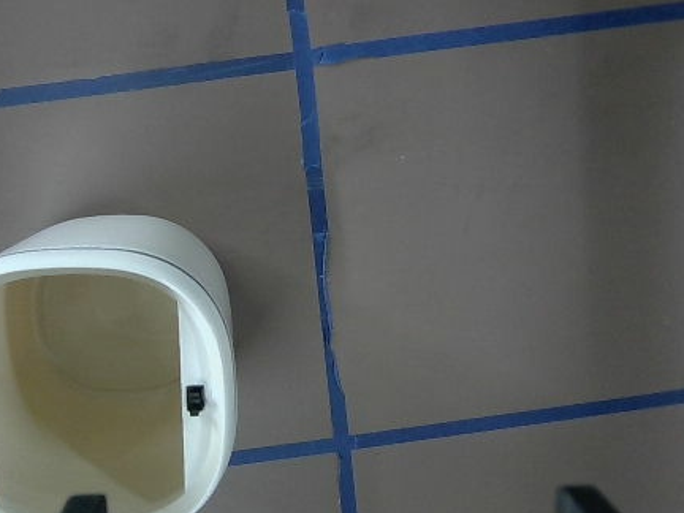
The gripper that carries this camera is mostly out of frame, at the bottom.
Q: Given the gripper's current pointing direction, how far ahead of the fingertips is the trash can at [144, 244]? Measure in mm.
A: around 169 mm
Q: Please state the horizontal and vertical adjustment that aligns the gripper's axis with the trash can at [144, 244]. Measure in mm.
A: left by 69 mm; up by 41 mm
